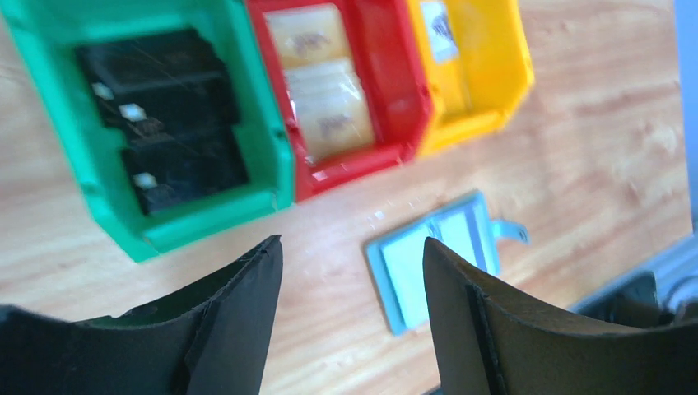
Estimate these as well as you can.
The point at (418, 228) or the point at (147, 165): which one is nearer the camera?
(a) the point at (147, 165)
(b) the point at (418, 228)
(a)
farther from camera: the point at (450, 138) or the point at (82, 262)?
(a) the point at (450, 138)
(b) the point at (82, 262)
(a)
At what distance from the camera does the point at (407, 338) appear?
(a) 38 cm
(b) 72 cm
(a)
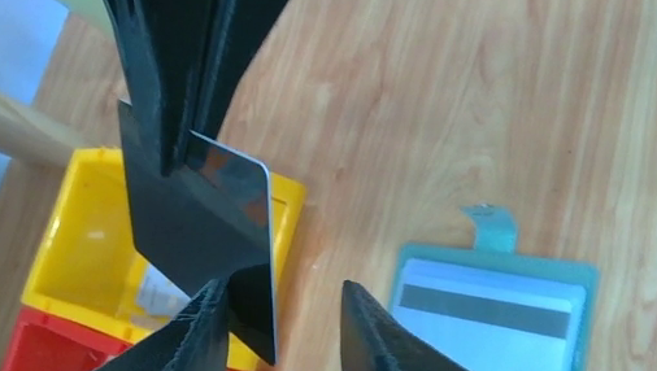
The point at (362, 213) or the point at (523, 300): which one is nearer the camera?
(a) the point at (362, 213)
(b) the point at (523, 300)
(b)
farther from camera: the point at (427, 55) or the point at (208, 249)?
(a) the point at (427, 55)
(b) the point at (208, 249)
(a)
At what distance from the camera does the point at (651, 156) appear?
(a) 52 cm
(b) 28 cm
(b)
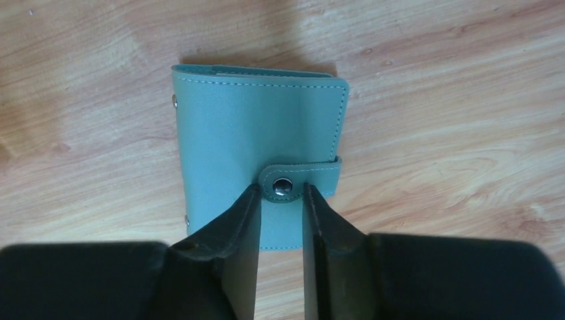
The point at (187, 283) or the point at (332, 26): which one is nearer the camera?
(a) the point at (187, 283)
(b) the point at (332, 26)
(a)
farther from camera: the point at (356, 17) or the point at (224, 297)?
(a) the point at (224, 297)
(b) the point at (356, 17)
(b)
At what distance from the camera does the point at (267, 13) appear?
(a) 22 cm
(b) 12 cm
(b)
